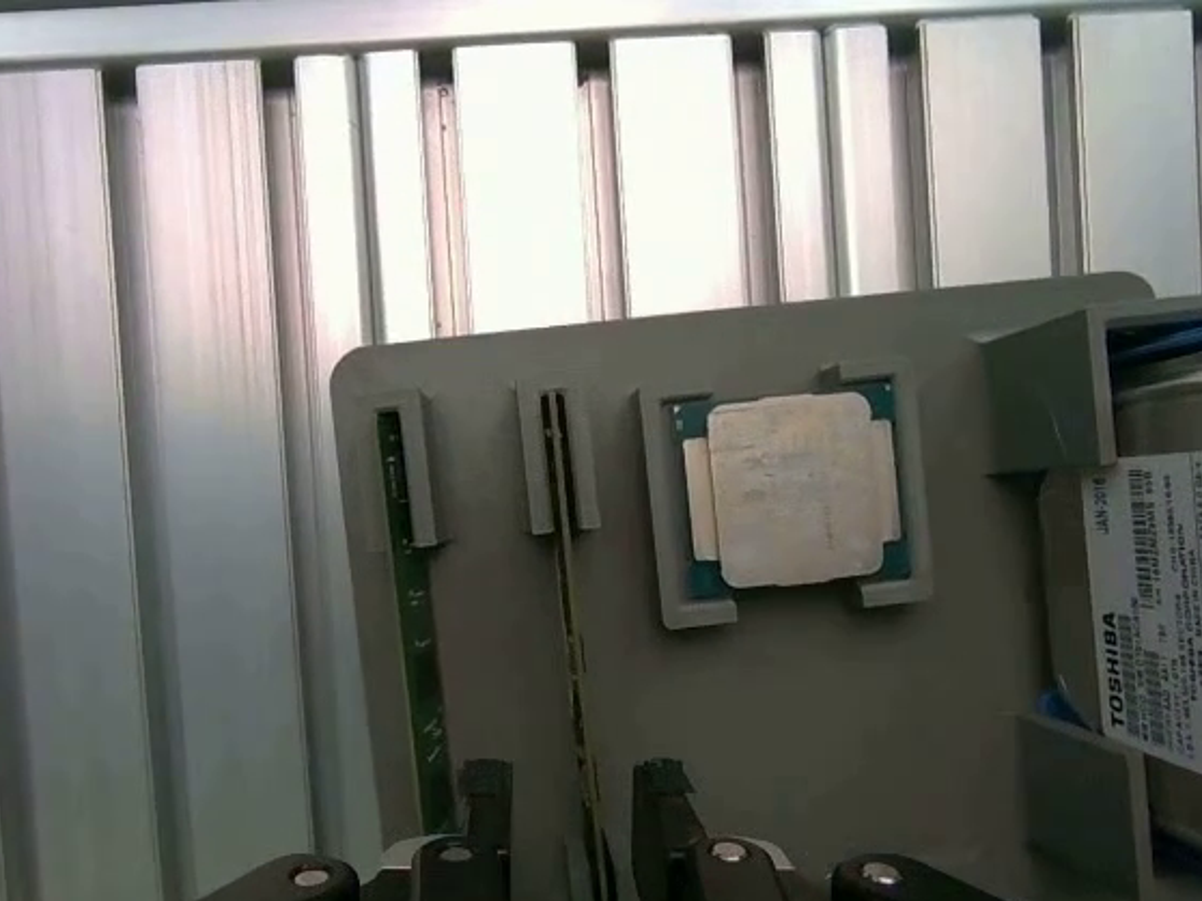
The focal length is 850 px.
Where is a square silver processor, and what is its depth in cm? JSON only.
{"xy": [789, 488], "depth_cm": 19.4}
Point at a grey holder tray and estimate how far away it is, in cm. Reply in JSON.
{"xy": [854, 714], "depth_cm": 20.7}
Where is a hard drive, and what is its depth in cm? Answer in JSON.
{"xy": [1159, 626], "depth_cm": 16.6}
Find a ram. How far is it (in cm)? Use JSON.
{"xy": [574, 626], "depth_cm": 19.8}
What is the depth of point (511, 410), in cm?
20.5
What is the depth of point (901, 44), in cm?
21.6
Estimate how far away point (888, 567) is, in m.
0.198
